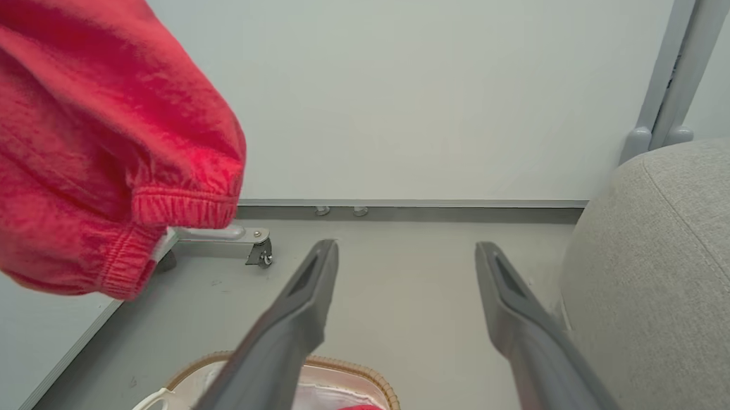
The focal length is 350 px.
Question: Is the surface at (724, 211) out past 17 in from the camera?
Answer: No

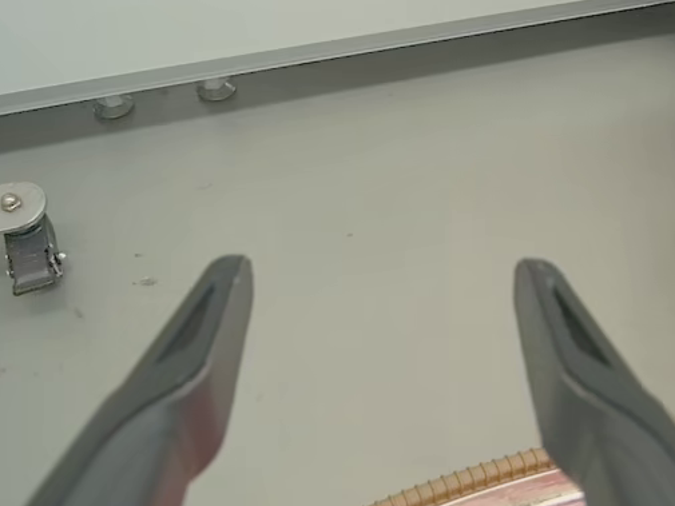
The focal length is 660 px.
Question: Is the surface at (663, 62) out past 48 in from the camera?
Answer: No

